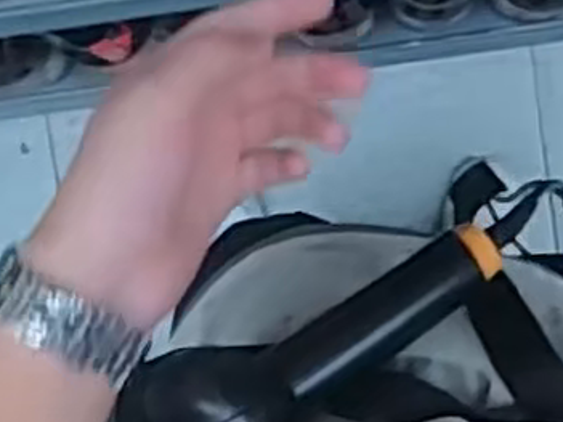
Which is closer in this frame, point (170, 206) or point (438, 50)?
point (170, 206)

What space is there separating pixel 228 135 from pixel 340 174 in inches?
39.56

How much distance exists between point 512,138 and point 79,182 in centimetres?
106.7

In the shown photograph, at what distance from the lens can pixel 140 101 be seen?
0.399 metres

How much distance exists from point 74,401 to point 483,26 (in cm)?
90.8

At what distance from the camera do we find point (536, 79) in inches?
53.93

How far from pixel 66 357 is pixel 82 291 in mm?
25

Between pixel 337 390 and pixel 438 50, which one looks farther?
pixel 438 50

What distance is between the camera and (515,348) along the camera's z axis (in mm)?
428

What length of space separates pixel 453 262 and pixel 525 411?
2.75 inches

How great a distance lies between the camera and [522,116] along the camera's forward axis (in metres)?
1.390

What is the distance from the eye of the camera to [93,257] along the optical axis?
1.286ft

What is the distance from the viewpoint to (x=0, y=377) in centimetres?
38.5

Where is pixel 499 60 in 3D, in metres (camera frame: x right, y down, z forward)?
(0.267, -0.185, 1.374)

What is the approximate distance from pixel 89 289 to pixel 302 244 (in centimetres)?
20.7

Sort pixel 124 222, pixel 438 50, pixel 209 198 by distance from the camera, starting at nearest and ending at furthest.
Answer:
pixel 124 222, pixel 209 198, pixel 438 50

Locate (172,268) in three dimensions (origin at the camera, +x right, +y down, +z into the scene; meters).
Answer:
(-0.040, 0.021, 0.417)

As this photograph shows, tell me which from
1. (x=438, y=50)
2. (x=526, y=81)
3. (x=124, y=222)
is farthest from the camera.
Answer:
(x=526, y=81)

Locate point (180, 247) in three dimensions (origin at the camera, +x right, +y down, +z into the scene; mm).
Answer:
(-37, 14, 419)

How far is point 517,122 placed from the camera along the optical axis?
4.576ft

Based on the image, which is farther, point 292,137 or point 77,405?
point 292,137

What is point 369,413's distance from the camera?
0.432 metres

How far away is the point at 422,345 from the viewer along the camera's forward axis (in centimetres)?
45.1
